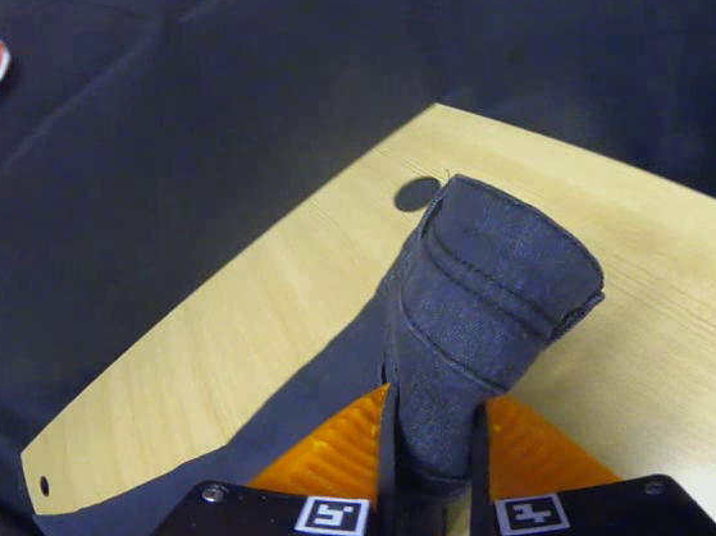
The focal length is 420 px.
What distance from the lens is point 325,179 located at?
53.1cm

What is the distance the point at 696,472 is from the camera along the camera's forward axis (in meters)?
0.146

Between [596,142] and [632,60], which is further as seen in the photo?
[596,142]

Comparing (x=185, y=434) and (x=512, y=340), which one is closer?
(x=512, y=340)

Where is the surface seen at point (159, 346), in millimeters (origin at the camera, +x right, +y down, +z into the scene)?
(-261, 121, 490)

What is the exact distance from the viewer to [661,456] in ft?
0.545

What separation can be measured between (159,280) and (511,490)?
0.515 metres

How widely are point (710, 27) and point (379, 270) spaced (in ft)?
1.928

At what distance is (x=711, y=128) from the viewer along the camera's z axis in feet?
1.563

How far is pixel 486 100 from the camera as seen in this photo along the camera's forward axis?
0.562m

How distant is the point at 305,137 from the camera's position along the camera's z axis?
0.475 meters

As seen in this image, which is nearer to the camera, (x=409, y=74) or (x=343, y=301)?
(x=343, y=301)

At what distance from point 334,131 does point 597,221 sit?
335 millimetres

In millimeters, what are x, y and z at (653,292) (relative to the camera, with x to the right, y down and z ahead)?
(202, 26, 234)

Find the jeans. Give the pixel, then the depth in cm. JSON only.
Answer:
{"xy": [479, 311], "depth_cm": 12.3}

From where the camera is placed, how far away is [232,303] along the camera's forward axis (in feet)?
1.523

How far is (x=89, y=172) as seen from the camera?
0.375m

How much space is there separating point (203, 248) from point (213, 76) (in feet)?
0.784
